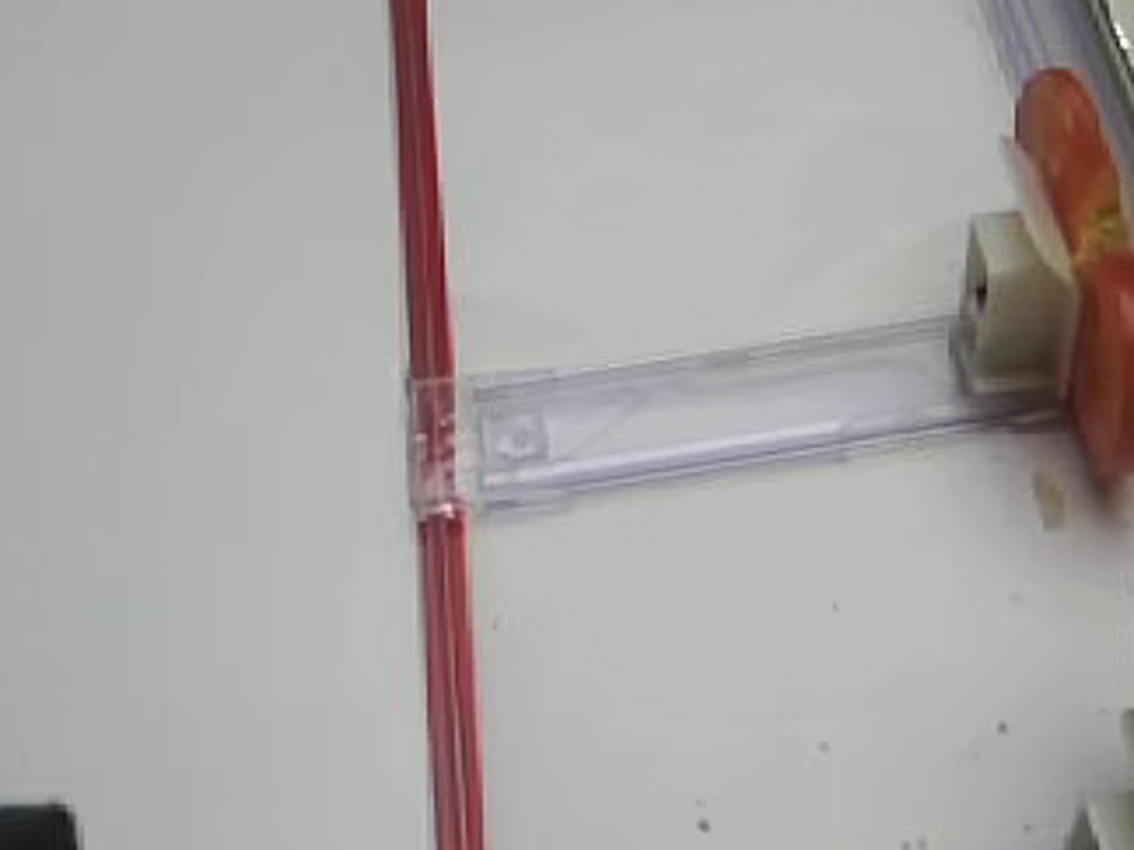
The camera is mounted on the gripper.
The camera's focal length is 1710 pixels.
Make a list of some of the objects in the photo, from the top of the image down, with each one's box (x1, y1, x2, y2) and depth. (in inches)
- tomato slice: [1015, 66, 1130, 266]; 14.5 in
- white plastic block: [962, 213, 1078, 399]; 14.7 in

